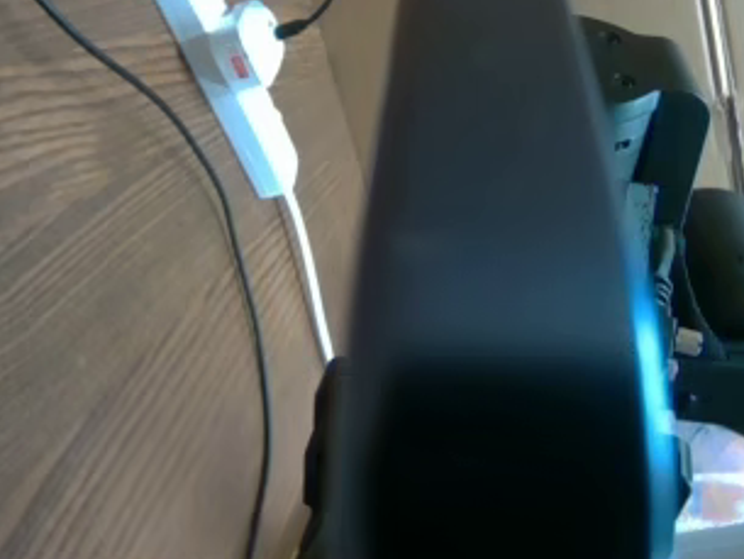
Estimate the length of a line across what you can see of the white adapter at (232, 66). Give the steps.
Real size ≈ 6.4 cm
Edges: (202, 82), (282, 42)
Size in the image = √((282 − 202)² + (82 − 42)²) = 89 px
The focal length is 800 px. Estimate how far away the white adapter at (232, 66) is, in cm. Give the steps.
Distance from the camera = focal length × real size ÷ size in the image = 800 × 6.4 ÷ 89 = 57.5 cm
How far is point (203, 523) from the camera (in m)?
0.45
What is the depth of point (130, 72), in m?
0.48
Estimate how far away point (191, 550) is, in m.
0.43
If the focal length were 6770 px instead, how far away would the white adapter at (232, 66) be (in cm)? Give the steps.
Distance from the camera = focal length × real size ÷ size in the image = 6770 × 6.4 ÷ 89 = 486.8 cm
